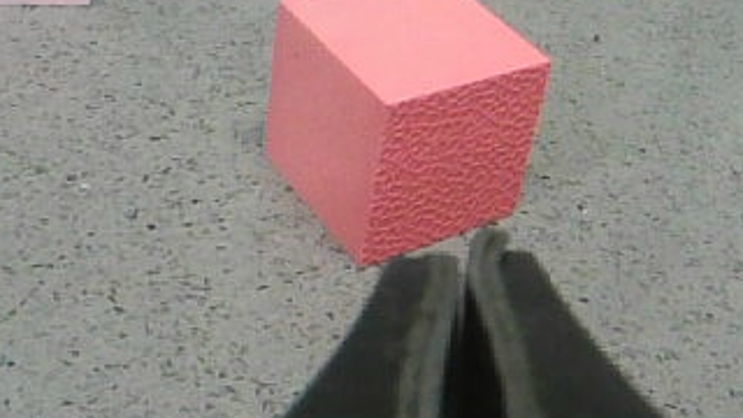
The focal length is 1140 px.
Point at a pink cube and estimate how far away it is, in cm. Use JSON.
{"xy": [402, 110], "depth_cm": 31.1}
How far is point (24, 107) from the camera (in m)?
0.377
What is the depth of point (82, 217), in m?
0.338
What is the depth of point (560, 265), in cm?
35.4
